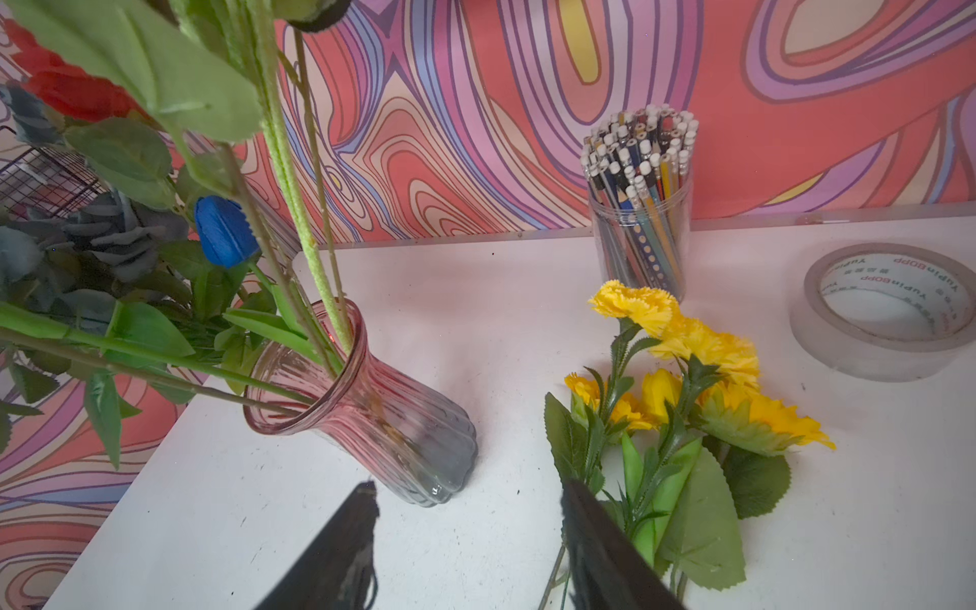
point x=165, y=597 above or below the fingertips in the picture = below
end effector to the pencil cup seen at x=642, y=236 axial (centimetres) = 24
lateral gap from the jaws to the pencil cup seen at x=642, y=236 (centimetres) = right: 15
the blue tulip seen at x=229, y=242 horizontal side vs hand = left
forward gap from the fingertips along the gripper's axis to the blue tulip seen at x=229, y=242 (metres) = 0.16
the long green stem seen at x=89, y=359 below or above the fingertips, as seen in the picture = above
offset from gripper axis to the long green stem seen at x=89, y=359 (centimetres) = left: 24, down: 3
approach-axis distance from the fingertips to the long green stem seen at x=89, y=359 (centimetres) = 11
